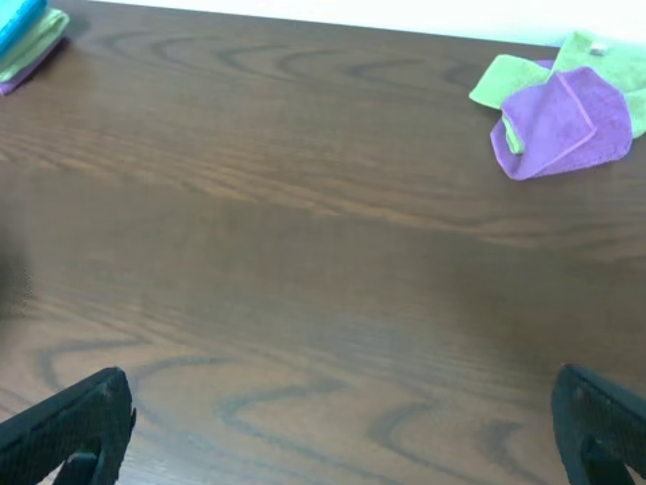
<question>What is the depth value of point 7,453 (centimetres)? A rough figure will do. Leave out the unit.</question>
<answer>6</answer>
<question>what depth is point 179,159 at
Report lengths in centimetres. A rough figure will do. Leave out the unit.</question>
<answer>55</answer>
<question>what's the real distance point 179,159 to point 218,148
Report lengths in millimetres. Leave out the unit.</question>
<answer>50</answer>
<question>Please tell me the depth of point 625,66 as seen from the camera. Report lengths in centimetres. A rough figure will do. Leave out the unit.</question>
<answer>56</answer>
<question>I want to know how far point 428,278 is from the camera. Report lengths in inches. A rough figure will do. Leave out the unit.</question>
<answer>18</answer>
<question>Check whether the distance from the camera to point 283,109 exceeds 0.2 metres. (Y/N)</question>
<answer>Y</answer>
